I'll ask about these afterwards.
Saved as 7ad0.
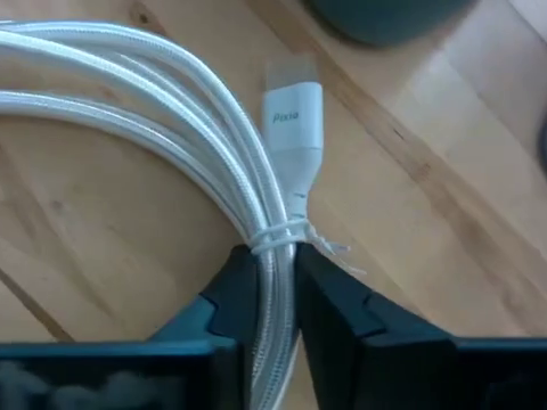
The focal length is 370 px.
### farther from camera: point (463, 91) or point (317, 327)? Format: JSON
{"value": "point (463, 91)"}

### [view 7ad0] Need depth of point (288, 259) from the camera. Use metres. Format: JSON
{"value_m": 0.098}

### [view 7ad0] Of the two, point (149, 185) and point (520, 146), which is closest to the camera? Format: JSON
{"value": "point (149, 185)"}

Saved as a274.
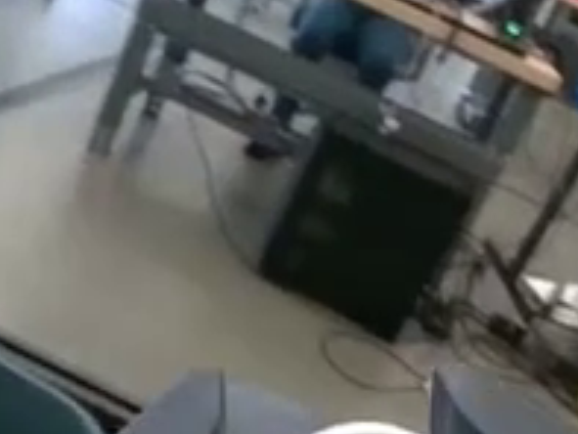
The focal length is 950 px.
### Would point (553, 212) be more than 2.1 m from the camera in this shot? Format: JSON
{"value": true}

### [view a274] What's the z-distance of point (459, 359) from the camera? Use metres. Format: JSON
{"value_m": 3.031}

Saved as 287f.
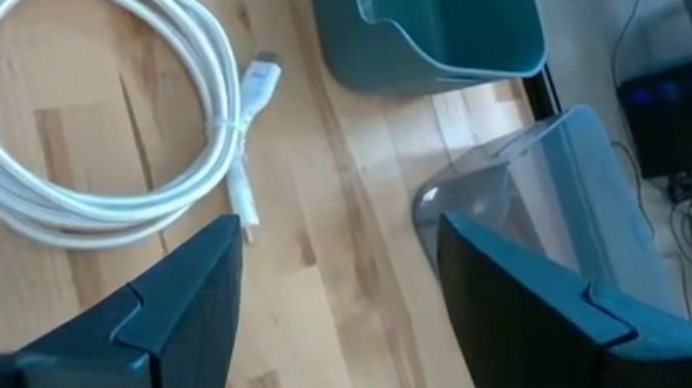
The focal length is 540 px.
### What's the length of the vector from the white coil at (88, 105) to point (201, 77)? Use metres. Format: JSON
{"value_m": 0.059}

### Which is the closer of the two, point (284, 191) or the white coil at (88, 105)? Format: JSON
{"value": "white coil at (88, 105)"}

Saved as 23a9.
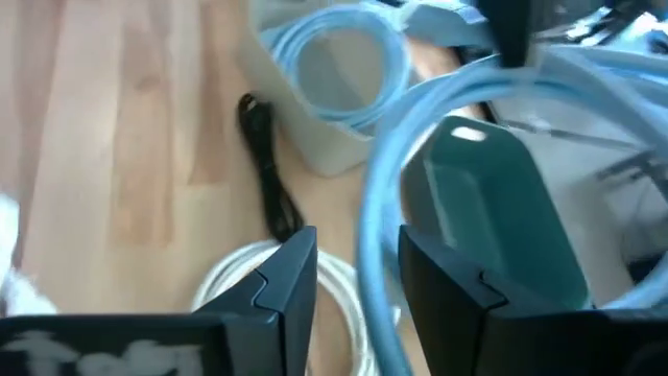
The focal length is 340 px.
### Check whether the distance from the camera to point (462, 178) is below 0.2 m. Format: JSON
{"value": false}

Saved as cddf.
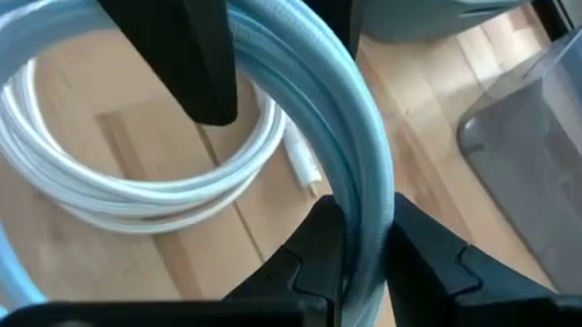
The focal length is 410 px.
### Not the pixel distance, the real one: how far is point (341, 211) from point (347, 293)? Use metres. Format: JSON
{"value_m": 0.018}

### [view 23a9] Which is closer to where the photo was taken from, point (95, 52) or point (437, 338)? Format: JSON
{"value": "point (437, 338)"}

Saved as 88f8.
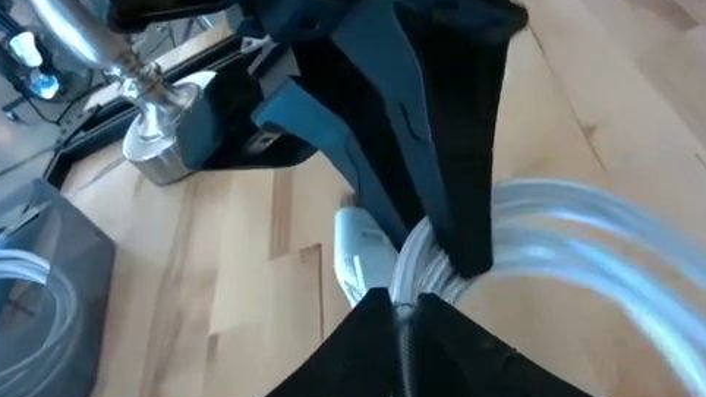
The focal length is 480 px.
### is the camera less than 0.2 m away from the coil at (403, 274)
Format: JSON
{"value": true}

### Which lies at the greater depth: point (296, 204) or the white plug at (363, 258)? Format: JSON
{"value": "point (296, 204)"}

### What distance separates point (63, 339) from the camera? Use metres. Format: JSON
{"value_m": 0.333}

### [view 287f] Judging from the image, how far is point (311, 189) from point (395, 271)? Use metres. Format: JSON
{"value_m": 0.082}

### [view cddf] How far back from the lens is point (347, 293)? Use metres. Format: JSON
{"value_m": 0.094}

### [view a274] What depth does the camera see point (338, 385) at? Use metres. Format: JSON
{"value_m": 2.530}

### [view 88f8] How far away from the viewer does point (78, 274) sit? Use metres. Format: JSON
{"value_m": 0.387}

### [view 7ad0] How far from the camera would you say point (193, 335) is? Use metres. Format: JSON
{"value_m": 0.059}

